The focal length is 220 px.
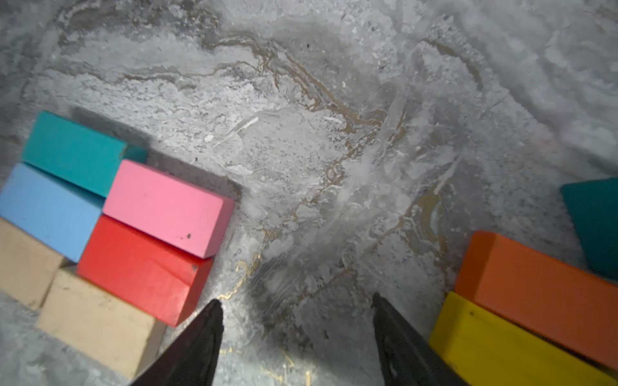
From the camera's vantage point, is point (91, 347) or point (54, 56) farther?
point (54, 56)

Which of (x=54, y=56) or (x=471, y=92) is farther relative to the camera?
(x=54, y=56)

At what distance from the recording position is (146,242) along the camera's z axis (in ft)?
0.349

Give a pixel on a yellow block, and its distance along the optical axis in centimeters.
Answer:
(501, 351), 8.8 centimeters

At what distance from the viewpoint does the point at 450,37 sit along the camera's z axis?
0.394 feet

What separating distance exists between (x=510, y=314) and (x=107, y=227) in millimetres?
187

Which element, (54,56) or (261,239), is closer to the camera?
(261,239)

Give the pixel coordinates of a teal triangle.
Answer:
(591, 220)

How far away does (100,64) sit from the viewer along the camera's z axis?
136 millimetres

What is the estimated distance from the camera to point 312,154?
119mm

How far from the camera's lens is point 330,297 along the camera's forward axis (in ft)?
0.362

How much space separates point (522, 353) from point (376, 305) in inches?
2.34

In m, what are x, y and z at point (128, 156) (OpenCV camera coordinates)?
(-0.092, -0.016, 0.116)

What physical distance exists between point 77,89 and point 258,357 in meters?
0.184

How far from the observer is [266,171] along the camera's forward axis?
120mm

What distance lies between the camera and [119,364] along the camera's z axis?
10.2 centimetres

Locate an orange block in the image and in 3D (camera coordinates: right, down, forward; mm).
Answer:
(541, 287), at (100, 38, 89)

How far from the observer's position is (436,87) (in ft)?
0.386

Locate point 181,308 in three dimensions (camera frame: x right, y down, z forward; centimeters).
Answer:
(-5.5, 5.3, 10.1)

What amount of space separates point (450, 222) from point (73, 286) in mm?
192
